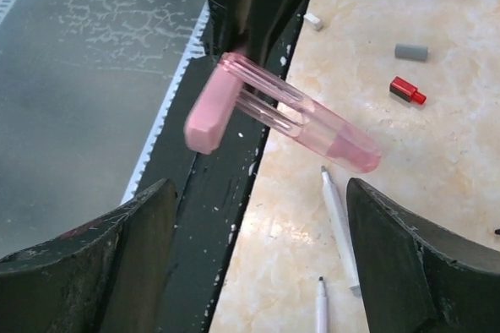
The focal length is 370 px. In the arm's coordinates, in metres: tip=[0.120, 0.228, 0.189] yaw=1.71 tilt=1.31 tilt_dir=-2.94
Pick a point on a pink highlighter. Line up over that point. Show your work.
Pink highlighter: at (322, 132)
Where the gripper would land: (313, 251)
Gap right in the image ≈ 0.025 m
Gap up in the image ≈ 0.027 m
Image right, in the arm's axes = (cos(yaw), sin(yaw)) = (cos(1.71), sin(1.71)) = (-0.139, 0.990)
Image up, in the arm's axes = (-sin(yaw), cos(yaw)) = (-0.990, -0.139)
Move = gap right × image right + gap up × image up = 0.025 × (-0.139, 0.990) + 0.027 × (-0.990, -0.139) = (-0.030, 0.021) m
Goal = tip + move = (0.120, 0.228) + (-0.030, 0.021) = (0.090, 0.249) m
Length of the move = √((-0.030)² + 0.021²) = 0.037 m
Lined up before moving (within 0.02 m)? 0.037 ≥ 0.02, so no
